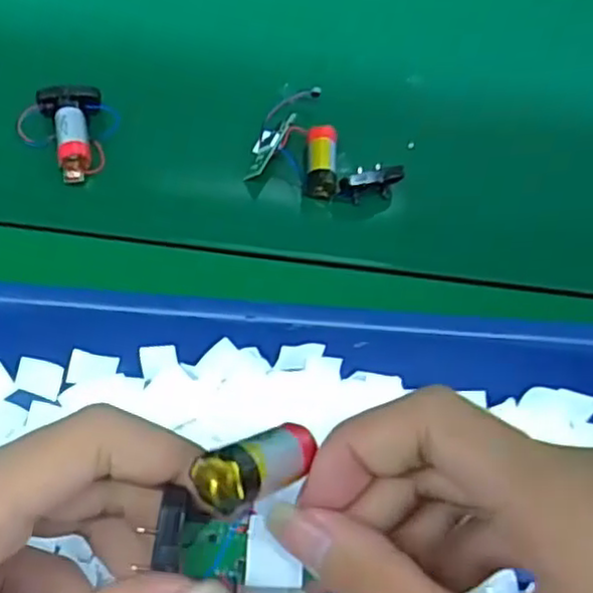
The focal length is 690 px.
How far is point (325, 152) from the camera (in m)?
0.353
